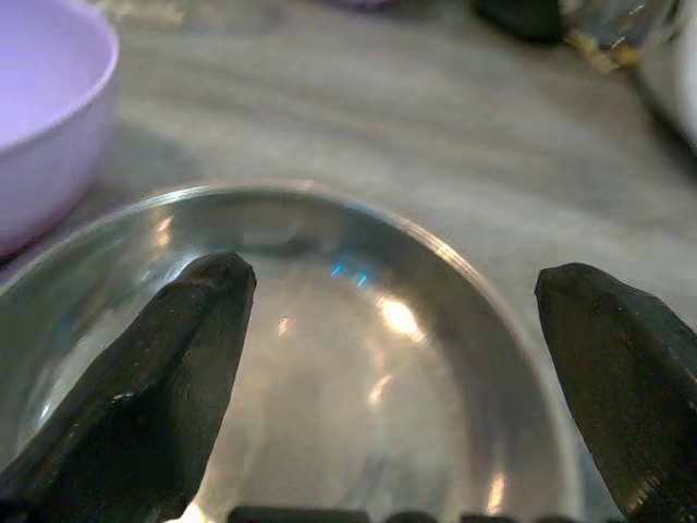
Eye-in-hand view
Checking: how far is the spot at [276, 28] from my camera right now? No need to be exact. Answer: Around 31 centimetres.
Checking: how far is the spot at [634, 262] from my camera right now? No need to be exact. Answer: Around 22 centimetres.
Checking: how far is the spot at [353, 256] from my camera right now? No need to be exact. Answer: Around 16 centimetres.
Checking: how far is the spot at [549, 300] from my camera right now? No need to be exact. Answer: Around 10 centimetres.
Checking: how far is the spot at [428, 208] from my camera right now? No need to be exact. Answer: Around 21 centimetres.
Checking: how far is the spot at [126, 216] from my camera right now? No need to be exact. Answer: Around 14 centimetres.
